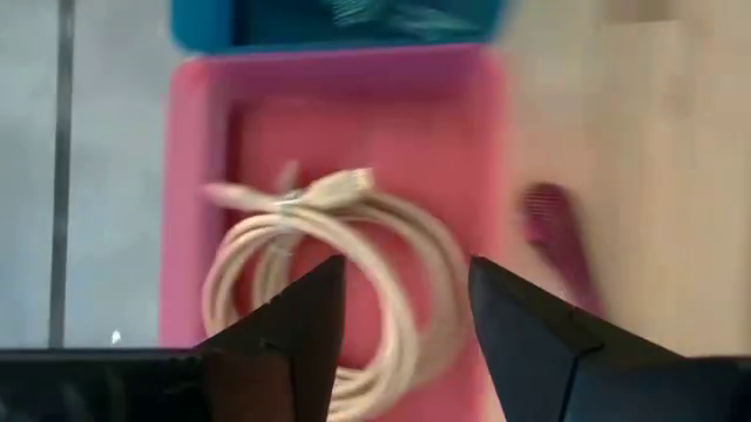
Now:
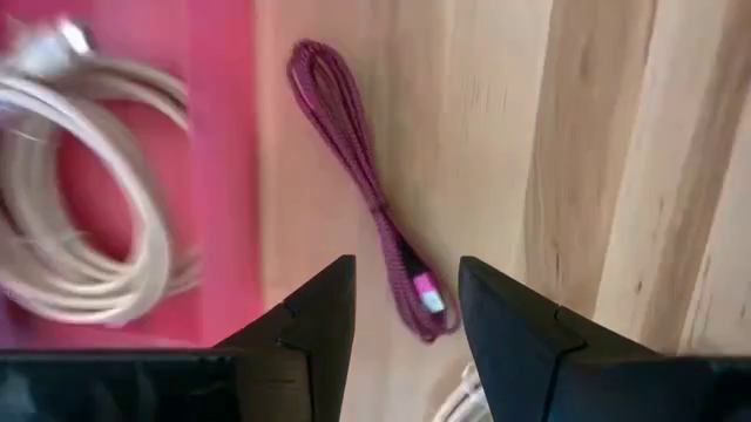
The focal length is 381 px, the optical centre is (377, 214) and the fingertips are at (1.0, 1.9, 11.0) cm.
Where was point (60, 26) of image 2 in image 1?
[355, 170]
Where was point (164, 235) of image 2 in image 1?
[415, 333]
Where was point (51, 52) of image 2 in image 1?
[339, 188]
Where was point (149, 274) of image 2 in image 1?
[392, 370]
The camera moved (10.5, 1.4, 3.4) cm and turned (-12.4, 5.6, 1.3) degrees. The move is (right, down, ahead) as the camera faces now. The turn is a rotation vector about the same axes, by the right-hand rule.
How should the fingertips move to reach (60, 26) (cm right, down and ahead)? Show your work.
In image 1: (355, 170)
Lens distortion: small
Corrected for the turn = (355, 170) rotated by (12.4, -5.6, -1.3) degrees = (313, 83)
Parallax in x = 313 - 60 = 253 px
Pixels from centre = 313 - 377 = -64 px
Depth = (focal length * move right - pixels from centre * move ahead) / parallax = (381 * 10.5 - (-64) * 3.4) / 253 = (4000.5 - (-217.6)) / 253 = 4218.1 / 253 = 16.7 cm
Right of the camera ≈ -14.1 cm
Down from the camera ≈ -8.3 cm
Offset = (right, down, depth) - fingertips = (-14.1, -8.3, 16.7) - (1.0, 1.9, 11.0) = (-15.1, -10.2, 5.7) cm
Would the fingertips close on that exact spot? no
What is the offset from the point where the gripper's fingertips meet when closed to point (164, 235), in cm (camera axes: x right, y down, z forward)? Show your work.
In image 1: (415, 333)
Lens distortion: small
Corrected for the turn = (415, 333) rotated by (12.4, -5.6, -1.3) degrees = (378, 246)
Parallax in x = 378 - 164 = 214 px
Pixels from centre = 378 - 377 = 1 px
Depth = (focal length * move right - pixels from centre * move ahead) / parallax = (381 * 10.5 - 1 * 3.4) / 214 = (4000.5 - 3.4) / 214 = 3997.1 / 214 = 18.7 cm
Right of the camera = (x - centre x) * depth / focal length = (164 - 377) * 18.7 / 381 = -10.5 cm
Down from the camera = (y - centre y) * depth / focal length = (235 - 214) * 18.7 / 381 = 1.0 cm
Offset = (right, down, depth) - fingertips = (-10.5, 1.0, 18.7) - (1.0, 1.9, 11.0) = (-11.5, -0.9, 7.7) cm
Would the fingertips close on that exact spot? no
